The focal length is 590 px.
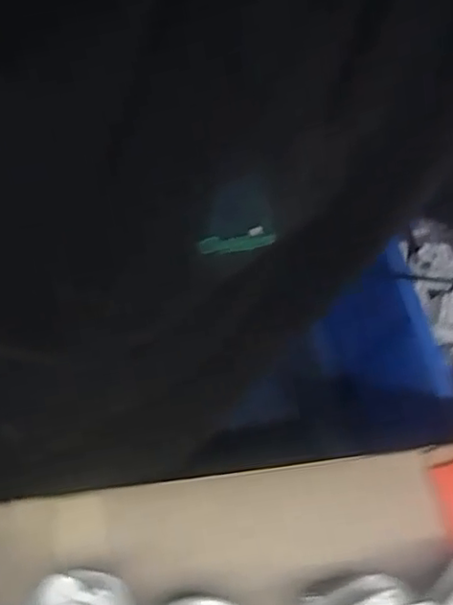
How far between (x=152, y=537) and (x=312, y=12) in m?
0.286

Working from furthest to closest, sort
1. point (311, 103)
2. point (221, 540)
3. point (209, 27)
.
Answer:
point (221, 540) → point (311, 103) → point (209, 27)

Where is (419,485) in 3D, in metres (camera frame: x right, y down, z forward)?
(0.117, 0.116, 0.372)

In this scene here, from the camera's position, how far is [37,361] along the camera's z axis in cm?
29.4

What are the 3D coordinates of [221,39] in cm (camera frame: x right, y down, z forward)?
(-0.3, -7.2, 17.8)

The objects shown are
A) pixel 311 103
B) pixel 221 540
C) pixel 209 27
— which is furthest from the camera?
pixel 221 540

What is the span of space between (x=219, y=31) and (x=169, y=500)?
0.270 metres

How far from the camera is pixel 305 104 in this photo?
197 mm

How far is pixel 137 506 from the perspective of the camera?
1.155 feet

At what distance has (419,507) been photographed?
36.8 centimetres

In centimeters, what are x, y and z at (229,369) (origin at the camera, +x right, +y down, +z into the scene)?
(0.0, 3.8, 32.1)

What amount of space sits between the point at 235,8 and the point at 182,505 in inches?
10.89

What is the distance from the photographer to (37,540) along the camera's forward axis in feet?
1.089

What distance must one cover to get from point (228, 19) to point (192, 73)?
17 millimetres

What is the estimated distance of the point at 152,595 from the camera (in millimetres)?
328

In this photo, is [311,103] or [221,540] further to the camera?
[221,540]

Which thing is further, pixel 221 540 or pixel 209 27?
pixel 221 540

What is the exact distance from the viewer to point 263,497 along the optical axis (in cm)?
36.3

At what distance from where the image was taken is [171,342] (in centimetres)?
28.8

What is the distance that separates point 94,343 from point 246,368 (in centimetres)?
8.7

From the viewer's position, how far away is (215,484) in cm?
36.2

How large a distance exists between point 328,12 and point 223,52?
3.0 cm
